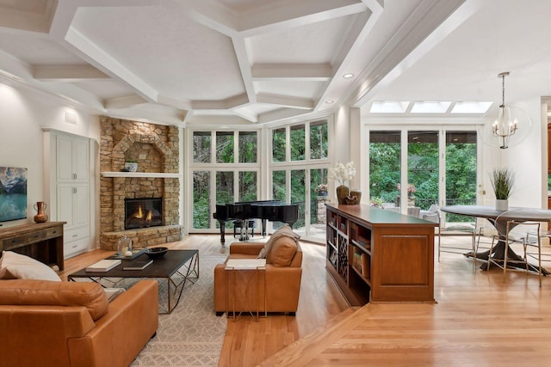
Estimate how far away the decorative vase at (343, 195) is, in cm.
463.3
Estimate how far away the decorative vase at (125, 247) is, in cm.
383.0
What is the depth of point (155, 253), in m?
3.771
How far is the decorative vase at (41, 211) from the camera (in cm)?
465.6
